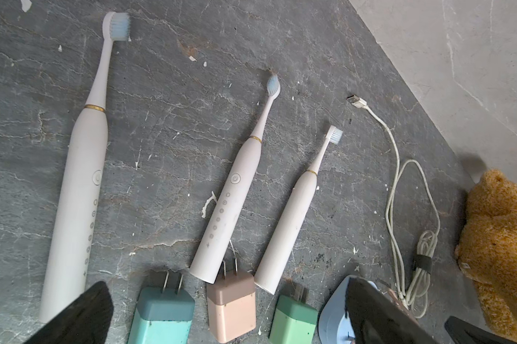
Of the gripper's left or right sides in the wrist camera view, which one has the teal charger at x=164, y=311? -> Left
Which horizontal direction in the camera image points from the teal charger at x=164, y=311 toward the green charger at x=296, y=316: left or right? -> Right
